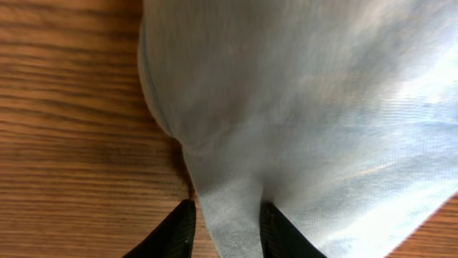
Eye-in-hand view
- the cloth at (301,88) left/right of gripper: right
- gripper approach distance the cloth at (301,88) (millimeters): 5
